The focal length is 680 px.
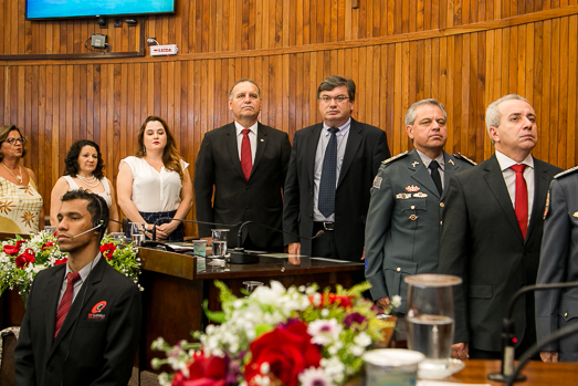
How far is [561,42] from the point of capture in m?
4.24

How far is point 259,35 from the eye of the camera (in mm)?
6215

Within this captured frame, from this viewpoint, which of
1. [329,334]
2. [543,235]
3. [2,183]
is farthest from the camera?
[2,183]

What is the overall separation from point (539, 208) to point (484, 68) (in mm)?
2327

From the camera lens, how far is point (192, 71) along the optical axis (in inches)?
260

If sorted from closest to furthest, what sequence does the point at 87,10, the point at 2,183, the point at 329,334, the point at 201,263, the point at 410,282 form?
the point at 329,334
the point at 410,282
the point at 201,263
the point at 2,183
the point at 87,10

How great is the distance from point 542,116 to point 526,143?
1.89m

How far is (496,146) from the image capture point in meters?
2.80

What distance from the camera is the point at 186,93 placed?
6.65 metres

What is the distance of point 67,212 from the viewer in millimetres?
2809

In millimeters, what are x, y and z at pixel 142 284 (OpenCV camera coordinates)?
(-744, 465, 3520)

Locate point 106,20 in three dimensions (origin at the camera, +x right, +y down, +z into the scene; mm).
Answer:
(-1842, -1747, 6972)

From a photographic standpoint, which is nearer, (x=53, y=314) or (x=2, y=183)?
(x=53, y=314)

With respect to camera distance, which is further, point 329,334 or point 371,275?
point 371,275

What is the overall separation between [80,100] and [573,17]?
194 inches

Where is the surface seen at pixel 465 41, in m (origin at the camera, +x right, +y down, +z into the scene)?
(1.28, -1.10, 4.84)

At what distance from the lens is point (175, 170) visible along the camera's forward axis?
481cm

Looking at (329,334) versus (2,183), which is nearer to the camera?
(329,334)

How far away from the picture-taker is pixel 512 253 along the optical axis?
257cm

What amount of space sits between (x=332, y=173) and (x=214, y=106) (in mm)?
2728

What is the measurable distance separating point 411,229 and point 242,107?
1729mm

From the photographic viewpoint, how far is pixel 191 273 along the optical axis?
301 centimetres

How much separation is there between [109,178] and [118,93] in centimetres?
87
